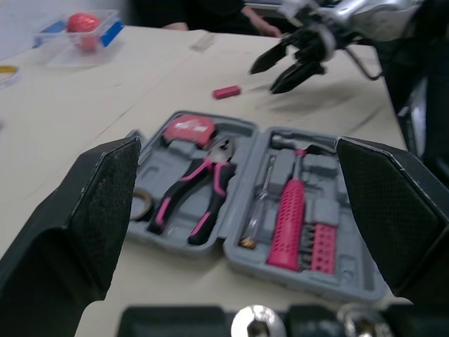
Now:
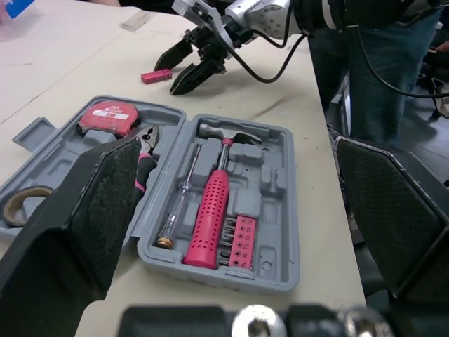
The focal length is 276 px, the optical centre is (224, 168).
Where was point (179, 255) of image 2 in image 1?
[262, 257]
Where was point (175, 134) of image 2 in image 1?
[250, 145]
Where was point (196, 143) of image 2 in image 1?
[270, 154]
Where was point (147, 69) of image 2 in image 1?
[219, 85]
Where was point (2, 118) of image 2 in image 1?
[100, 130]
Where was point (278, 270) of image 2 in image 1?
[360, 280]
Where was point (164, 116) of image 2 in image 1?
[238, 129]
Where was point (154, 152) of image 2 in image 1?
[232, 161]
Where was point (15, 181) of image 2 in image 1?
hidden
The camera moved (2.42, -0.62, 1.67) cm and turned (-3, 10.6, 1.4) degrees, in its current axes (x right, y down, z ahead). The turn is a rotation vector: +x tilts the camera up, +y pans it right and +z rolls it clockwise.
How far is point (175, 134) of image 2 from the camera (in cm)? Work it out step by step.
In image 1: (250, 145)
Lens distortion: small
Without the rotation = (250, 145) rotated by (3, -10.6, -1.4) degrees = (198, 130)
Disparity in x = 198 − 175 = 23 px
Pixels from centre = 198 − 224 = -26 px
Depth = (focal length × move right − pixels from centre × move ahead) / disparity = (276 × 2.42 − (-26) × 1.67) / 23 = (667.92 − (-43.42)) / 23 = 711.34 / 23 = 30.9 cm
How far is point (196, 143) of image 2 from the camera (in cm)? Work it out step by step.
In image 1: (270, 154)
Lens distortion: small
Without the rotation = (270, 154) rotated by (3, -10.6, -1.4) degrees = (218, 139)
Disparity in x = 218 − 196 = 22 px
Pixels from centre = 218 − 224 = -6 px
Depth = (focal length × move right − pixels from centre × move ahead) / disparity = (276 × 2.42 − (-6) × 1.67) / 22 = (667.92 − (-10.02)) / 22 = 677.94 / 22 = 30.8 cm
